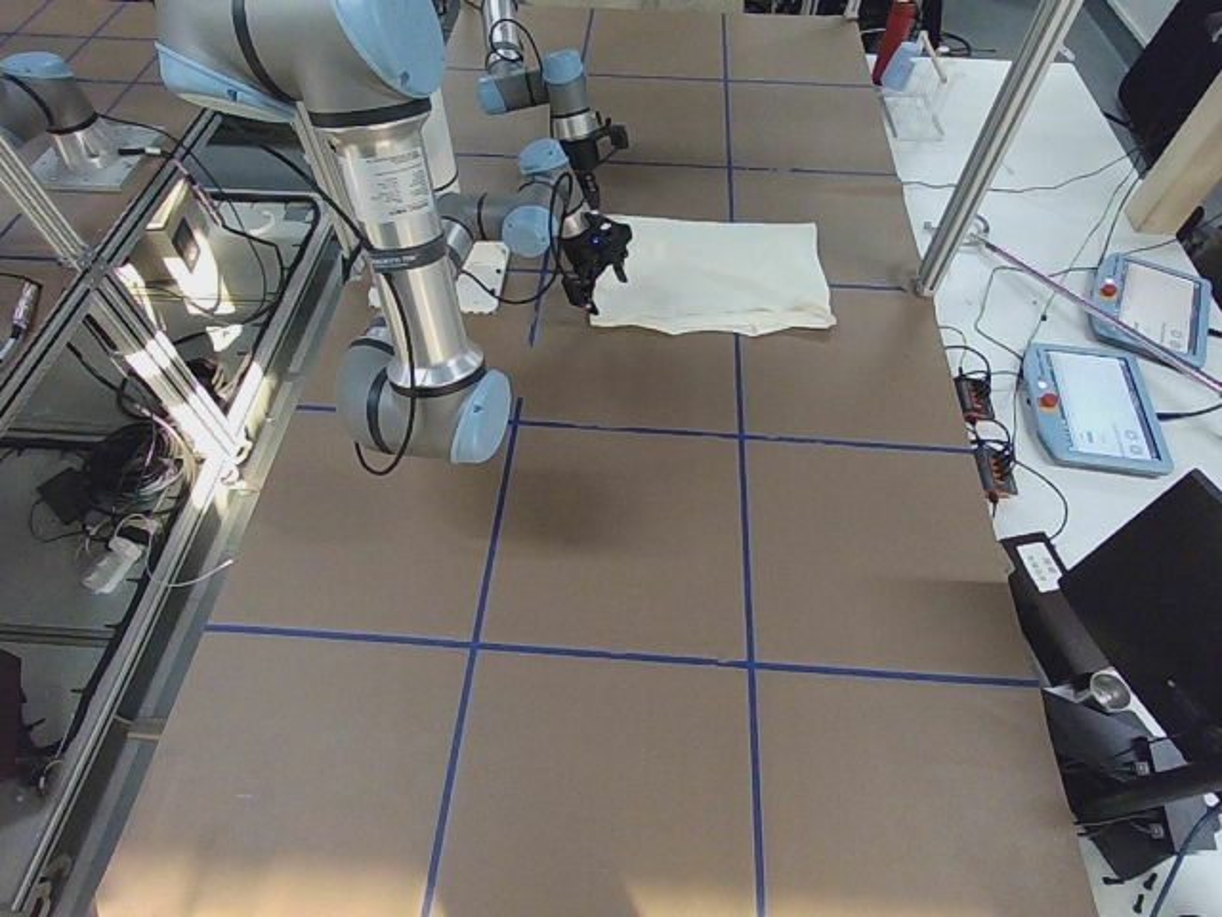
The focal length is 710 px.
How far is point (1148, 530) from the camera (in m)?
0.85
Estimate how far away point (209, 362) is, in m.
2.25
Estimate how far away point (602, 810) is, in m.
0.90
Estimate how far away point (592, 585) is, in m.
1.07
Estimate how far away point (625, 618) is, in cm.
104.4
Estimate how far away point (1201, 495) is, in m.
0.78
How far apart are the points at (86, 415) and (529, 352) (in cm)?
166.7
